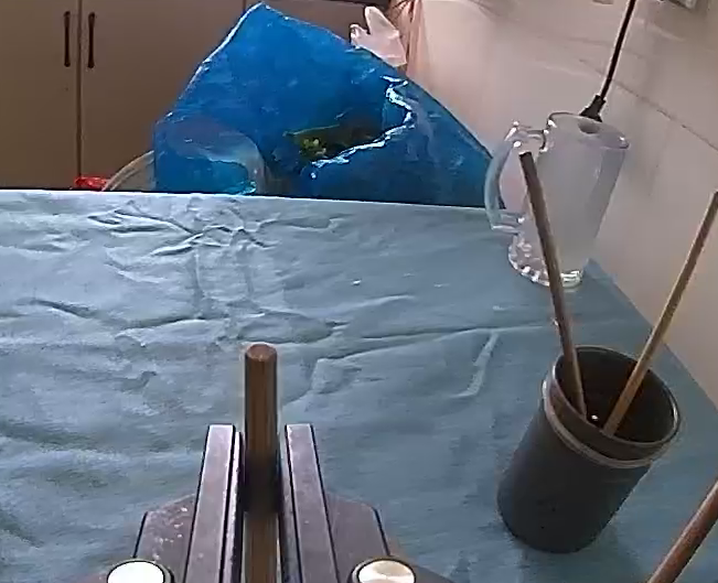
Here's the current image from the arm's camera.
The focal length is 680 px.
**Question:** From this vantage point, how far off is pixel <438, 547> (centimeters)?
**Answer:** 37.1 centimeters

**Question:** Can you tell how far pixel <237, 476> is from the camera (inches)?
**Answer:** 4.1 inches

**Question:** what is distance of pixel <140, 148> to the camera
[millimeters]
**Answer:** 1537 millimeters

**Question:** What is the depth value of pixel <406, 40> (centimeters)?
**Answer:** 141.2 centimeters

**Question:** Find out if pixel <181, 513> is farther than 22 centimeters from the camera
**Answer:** no

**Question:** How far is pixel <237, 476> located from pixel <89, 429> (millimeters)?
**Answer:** 317 millimeters

